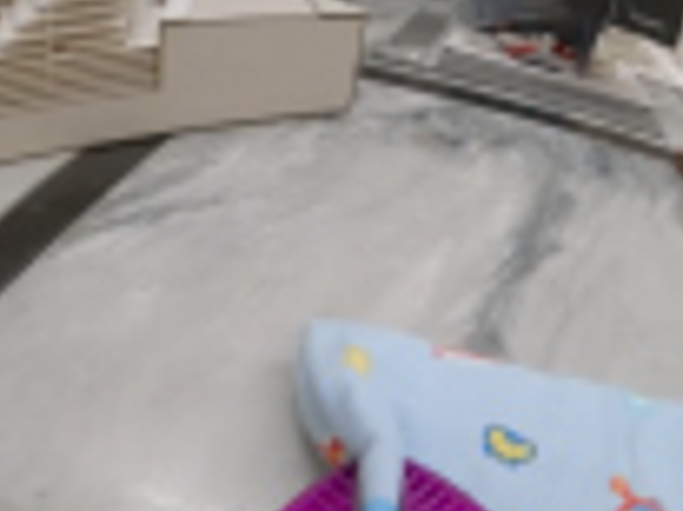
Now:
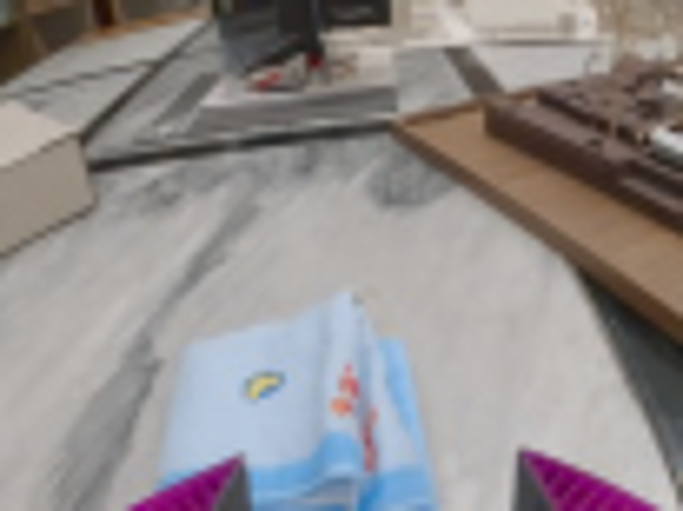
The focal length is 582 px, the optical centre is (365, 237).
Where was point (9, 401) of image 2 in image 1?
[271, 366]
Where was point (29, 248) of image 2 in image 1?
[255, 133]
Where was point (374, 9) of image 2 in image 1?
[666, 26]
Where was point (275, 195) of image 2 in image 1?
[583, 188]
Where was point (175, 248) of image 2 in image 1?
[484, 210]
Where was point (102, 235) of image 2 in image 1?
[369, 154]
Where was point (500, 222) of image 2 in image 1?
out of view
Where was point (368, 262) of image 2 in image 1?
out of view
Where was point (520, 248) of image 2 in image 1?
out of view
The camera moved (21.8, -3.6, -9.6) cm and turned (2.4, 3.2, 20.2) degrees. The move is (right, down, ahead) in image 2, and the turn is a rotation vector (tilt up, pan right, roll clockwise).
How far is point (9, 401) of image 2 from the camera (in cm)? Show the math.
Same point in image 1: (271, 366)
Lens distortion: too large to triangulate
Estimated depth: about 33.8 cm
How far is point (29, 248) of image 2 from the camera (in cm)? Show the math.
Same point in image 1: (255, 133)
Lens distortion: too large to triangulate
Estimated depth: about 52.4 cm
